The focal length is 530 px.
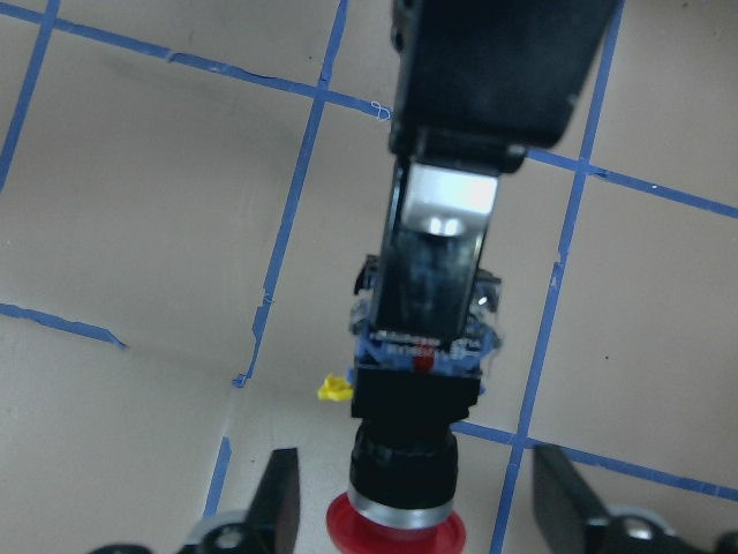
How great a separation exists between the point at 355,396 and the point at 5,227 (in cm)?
35.6

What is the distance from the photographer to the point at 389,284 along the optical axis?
24.2 cm

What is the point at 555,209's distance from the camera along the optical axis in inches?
18.49

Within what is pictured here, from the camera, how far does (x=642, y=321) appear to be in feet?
1.535

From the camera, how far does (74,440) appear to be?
432mm

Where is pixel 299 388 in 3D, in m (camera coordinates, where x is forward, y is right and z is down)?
(0.446, -0.061, 0.091)

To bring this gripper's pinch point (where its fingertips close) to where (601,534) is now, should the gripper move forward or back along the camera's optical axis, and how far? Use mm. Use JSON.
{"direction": "back", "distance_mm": 51}

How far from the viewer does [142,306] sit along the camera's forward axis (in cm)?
44.2

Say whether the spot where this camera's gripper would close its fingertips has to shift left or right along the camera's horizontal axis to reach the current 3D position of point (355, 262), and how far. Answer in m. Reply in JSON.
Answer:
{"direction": "left", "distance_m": 0.026}

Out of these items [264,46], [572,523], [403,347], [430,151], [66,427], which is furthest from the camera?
[264,46]

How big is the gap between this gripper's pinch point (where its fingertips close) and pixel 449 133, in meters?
0.114

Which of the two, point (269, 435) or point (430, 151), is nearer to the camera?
point (430, 151)

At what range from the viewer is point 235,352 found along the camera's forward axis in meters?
0.444

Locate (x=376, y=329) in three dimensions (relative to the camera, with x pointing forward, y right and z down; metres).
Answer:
(0.257, 0.002, 0.024)

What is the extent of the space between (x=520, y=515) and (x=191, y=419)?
0.286m

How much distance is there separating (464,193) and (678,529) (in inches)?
16.15

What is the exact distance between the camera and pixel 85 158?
447mm

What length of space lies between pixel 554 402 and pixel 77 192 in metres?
0.439

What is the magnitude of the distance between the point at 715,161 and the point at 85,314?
563 millimetres

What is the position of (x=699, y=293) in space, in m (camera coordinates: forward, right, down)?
(0.472, 0.290, 0.013)

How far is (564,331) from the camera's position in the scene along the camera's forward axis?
1.519 feet

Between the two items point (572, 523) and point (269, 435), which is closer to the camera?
point (572, 523)

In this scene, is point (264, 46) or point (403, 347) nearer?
point (403, 347)

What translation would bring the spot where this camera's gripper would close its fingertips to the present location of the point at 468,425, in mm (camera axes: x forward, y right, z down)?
(292, 69, 66)

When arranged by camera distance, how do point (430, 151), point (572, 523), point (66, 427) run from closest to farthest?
1. point (572, 523)
2. point (430, 151)
3. point (66, 427)

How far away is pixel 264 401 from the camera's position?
0.444 metres

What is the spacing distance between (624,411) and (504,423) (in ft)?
0.347
